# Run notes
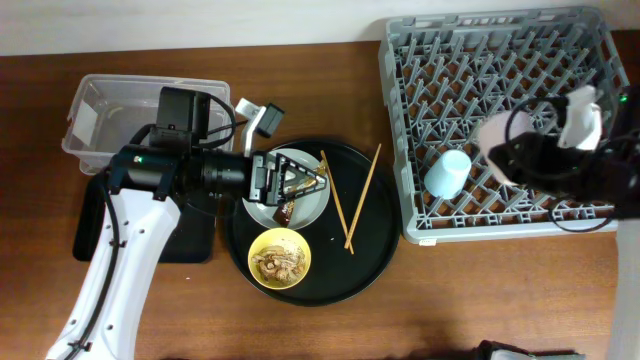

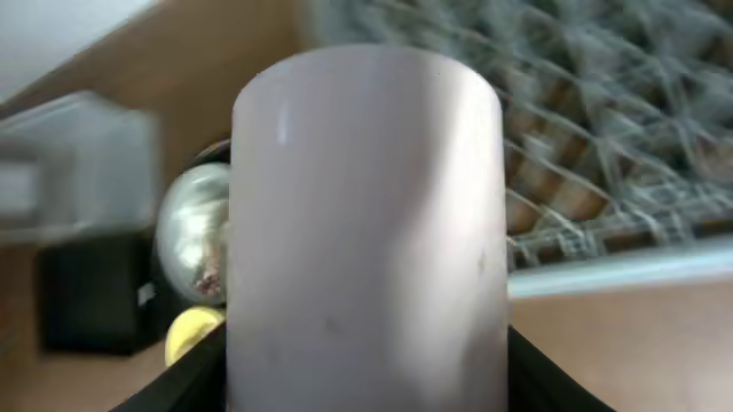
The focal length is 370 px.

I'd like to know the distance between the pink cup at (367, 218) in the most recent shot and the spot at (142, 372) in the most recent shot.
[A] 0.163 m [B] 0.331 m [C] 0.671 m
C
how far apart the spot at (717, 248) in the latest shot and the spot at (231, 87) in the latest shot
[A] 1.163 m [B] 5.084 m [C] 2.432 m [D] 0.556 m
D
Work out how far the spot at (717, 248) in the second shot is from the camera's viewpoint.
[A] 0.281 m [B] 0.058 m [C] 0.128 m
A
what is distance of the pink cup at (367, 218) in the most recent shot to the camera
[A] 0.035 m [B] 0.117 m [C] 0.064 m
C
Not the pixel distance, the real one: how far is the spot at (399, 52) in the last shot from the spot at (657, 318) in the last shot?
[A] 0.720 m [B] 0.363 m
B
